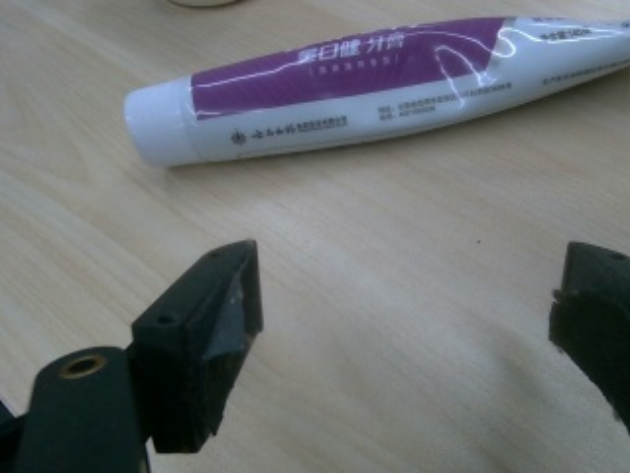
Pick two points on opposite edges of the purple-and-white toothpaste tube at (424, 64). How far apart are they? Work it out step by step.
Physical size ≈ 3.4 cm
Endpoints: (417, 26), (437, 127)
Size in pixels = √((437 − 417)² + (127 − 26)²) = 103 px
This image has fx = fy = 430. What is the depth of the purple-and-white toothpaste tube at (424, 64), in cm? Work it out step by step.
Distance = focal length × physical size / size in pixels = 430 × 3.4 / 103 = 14.2 cm
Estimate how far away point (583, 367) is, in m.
0.086
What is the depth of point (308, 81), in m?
0.141
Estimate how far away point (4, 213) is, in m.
0.155
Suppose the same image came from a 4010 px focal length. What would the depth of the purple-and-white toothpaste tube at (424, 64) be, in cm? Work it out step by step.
Distance = focal length × physical size / size in pixels = 4010 × 3.4 / 103 = 132.4 cm
